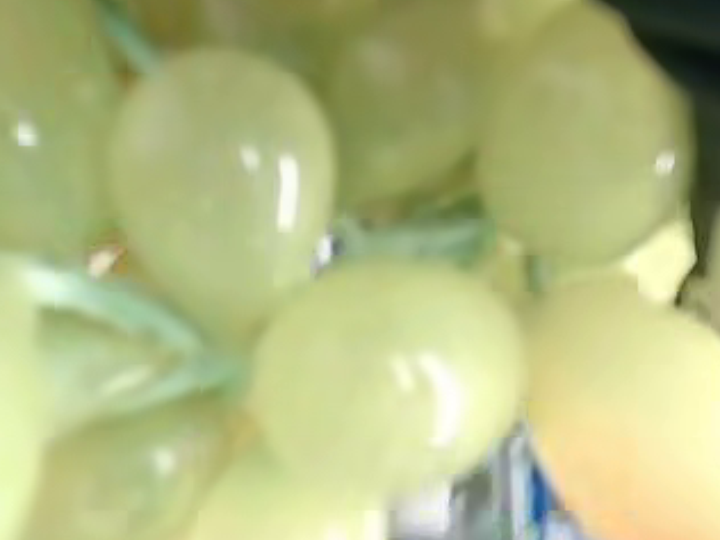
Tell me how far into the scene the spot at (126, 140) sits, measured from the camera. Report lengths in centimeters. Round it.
Approximately 8 cm.
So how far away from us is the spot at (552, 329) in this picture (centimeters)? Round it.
I'd say 9 cm.
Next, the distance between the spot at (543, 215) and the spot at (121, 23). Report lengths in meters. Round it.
Roughly 0.05 m.
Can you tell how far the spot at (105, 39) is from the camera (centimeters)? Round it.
Roughly 8 cm from the viewpoint.
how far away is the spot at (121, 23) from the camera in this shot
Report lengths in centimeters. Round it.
Around 8 cm.
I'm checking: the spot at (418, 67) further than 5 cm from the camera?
Yes.
